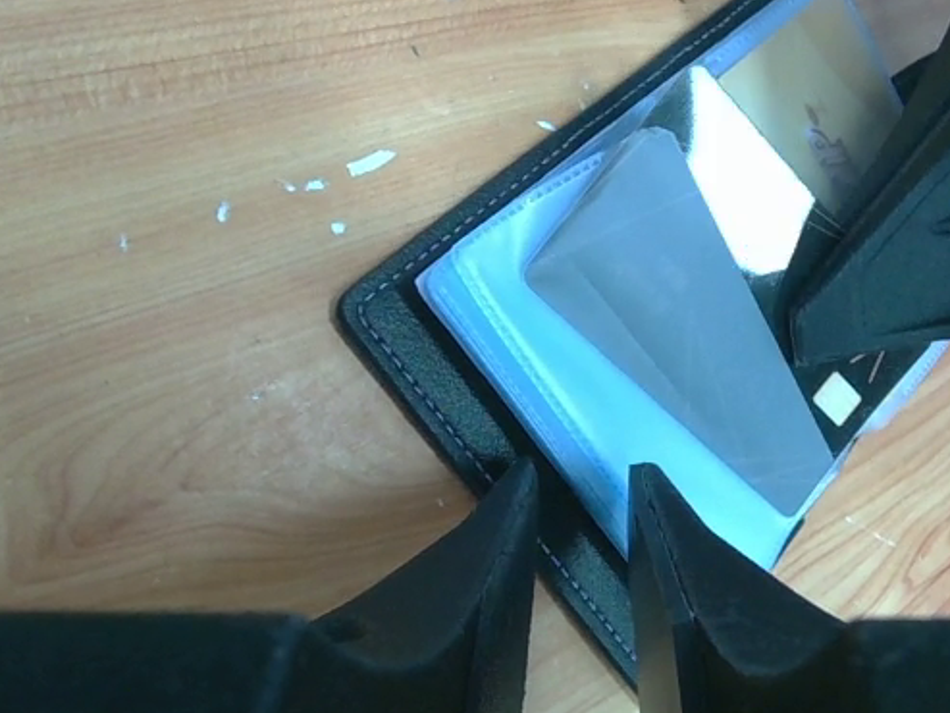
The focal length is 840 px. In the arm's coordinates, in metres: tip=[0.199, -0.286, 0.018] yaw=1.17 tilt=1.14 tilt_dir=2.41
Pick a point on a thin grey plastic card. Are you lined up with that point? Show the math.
Thin grey plastic card: at (677, 320)
Where the gripper would land, going straight down: (579, 480)
Error right in the image: about 0.020 m
Error up in the image: about 0.032 m
Image right, in the arm's axes = (cos(yaw), sin(yaw)) = (cos(1.17), sin(1.17)) = (0.390, 0.921)
Image up, in the arm's axes = (-sin(yaw), cos(yaw)) = (-0.921, 0.390)
Move = error right * image right + error up * image up = 0.020 * (0.390, 0.921) + 0.032 * (-0.921, 0.390) = (-0.022, 0.031) m
New position = tip + move = (0.199, -0.286) + (-0.022, 0.031) = (0.177, -0.255) m
Length of the move = sqrt((-0.022)^2 + 0.031^2) = 0.038 m
Lined up (within 0.02 m)? 0.038 >= 0.02, so no
